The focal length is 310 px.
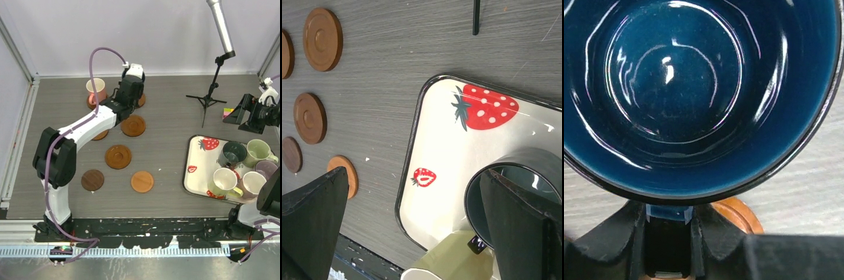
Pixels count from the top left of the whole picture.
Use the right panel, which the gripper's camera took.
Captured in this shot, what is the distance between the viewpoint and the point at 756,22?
121 mm

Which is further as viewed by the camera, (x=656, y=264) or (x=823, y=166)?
(x=823, y=166)

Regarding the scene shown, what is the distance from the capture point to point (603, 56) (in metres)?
0.128

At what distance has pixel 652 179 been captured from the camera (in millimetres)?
100

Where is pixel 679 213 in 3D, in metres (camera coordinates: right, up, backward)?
(-0.008, -0.024, -0.100)

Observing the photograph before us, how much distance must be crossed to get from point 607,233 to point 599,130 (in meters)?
0.044

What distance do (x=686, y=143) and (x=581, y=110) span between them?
50 millimetres

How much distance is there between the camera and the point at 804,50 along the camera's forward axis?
0.339 ft

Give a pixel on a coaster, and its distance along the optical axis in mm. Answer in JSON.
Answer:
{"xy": [739, 214], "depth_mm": 286}

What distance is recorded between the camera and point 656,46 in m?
0.138

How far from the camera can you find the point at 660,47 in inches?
5.46

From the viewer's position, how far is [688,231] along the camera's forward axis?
9.8cm

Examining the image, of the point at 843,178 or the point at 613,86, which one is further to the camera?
the point at 843,178

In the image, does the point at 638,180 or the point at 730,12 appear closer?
the point at 638,180

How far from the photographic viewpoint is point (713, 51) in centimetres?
13.9

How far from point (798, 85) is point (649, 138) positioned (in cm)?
6.7

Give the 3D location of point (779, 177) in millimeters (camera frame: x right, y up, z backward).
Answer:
(71, -36, -303)

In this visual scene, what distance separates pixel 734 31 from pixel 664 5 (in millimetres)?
31
